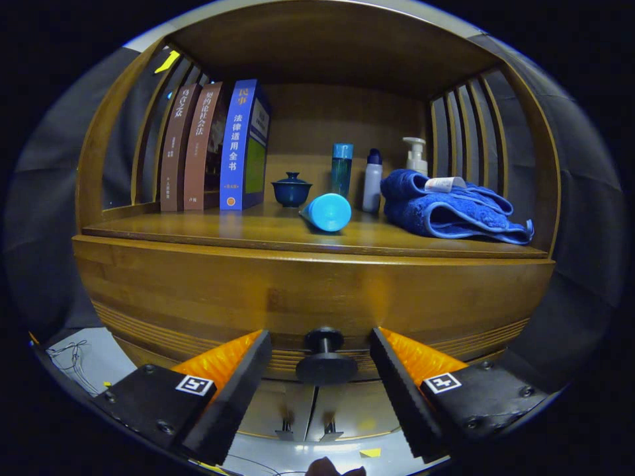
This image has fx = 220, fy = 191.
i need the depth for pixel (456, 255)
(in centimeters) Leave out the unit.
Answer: 14.4
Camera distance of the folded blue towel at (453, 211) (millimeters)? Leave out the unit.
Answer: 183
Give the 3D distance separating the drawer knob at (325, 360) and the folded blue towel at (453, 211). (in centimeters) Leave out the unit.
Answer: 18.8
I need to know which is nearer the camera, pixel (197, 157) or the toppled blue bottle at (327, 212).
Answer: toppled blue bottle at (327, 212)
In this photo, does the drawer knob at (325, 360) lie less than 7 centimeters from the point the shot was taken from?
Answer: no
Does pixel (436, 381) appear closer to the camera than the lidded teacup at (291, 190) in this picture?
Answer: yes
